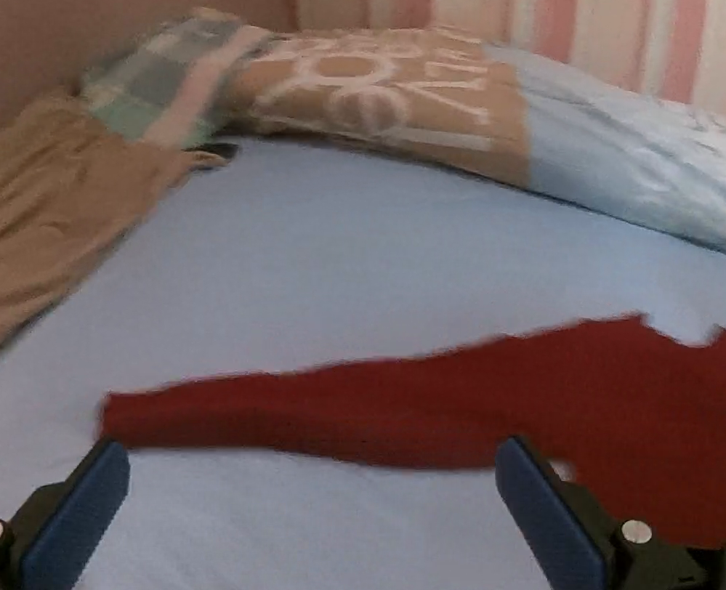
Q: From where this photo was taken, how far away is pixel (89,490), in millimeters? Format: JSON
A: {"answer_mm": 79}
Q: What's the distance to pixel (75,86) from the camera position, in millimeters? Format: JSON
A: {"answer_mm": 707}
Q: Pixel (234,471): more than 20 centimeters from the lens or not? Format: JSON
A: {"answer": true}
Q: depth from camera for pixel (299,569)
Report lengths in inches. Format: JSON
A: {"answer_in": 10.0}
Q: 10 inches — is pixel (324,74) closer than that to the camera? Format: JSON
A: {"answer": false}
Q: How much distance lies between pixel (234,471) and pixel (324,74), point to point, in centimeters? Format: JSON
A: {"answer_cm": 73.3}
